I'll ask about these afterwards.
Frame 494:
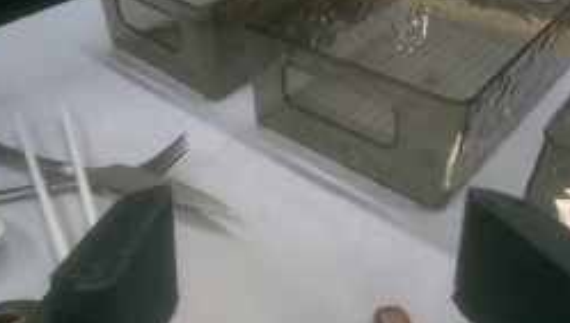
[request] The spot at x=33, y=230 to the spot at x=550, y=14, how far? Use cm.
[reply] 43.9 cm.
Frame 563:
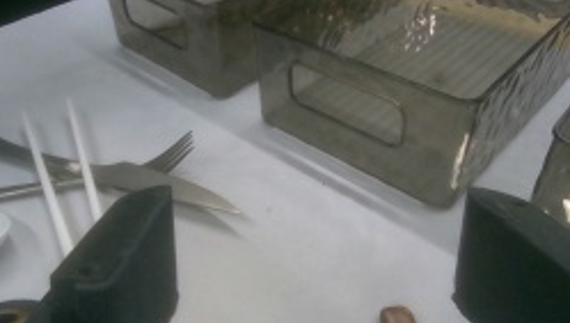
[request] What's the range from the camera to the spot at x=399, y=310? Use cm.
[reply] 23.3 cm.
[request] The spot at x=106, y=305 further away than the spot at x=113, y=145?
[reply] No.
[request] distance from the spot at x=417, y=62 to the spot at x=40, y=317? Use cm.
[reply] 39.8 cm.
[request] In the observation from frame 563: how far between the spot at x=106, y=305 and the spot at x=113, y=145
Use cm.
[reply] 30.8 cm.
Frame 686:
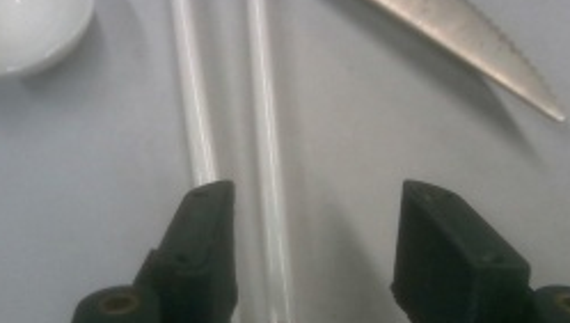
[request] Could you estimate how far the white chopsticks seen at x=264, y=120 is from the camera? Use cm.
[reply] 14.5 cm.
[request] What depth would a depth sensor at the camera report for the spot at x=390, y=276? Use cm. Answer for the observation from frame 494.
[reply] 26.0 cm.
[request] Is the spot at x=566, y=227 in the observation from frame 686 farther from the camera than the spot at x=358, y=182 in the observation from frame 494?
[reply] No.
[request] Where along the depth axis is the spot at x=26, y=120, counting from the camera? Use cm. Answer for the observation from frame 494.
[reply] 38.3 cm.
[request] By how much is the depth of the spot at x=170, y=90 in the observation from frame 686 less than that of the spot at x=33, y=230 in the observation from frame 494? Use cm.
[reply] 14.2 cm.
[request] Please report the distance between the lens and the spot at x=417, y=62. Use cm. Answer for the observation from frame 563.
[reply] 42.1 cm.
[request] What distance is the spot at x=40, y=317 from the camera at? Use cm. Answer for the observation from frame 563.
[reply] 6.3 cm.
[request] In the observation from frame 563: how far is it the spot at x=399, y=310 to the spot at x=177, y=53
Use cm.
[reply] 26.8 cm.
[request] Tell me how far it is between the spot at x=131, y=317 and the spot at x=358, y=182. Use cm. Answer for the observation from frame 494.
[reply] 25.4 cm.
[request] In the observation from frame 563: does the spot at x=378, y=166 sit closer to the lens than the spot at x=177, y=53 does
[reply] Yes.
